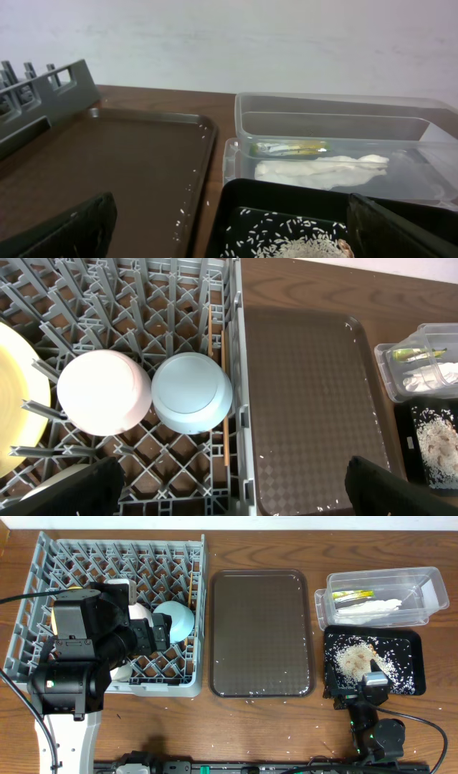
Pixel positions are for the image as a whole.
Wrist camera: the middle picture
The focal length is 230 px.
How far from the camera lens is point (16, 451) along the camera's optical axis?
0.251 metres

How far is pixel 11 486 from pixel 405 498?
16.83 inches

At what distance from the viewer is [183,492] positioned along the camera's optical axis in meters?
0.352

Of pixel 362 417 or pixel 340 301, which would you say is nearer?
pixel 362 417

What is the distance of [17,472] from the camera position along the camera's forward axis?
30.9 centimetres

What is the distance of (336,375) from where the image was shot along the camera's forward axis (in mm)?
485

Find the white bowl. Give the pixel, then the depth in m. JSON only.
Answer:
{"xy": [104, 391], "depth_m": 0.287}

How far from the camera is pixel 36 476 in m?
0.318

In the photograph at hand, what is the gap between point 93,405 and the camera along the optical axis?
0.279 m

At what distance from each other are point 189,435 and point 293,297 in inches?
15.10

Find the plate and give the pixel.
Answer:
[17,408]

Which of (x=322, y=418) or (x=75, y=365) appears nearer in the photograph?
(x=75, y=365)

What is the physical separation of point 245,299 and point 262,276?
0.269ft

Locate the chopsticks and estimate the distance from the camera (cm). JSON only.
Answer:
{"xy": [226, 443], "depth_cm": 37.5}

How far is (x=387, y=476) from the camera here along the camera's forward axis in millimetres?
73

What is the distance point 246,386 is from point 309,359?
0.712ft

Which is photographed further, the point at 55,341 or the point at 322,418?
the point at 322,418

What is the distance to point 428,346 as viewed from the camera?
16.92 inches

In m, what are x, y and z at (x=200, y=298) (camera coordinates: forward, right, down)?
(0.429, -0.055, -0.164)

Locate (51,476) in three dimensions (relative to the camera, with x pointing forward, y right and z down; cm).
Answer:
(31.9, -24.9, 12.3)
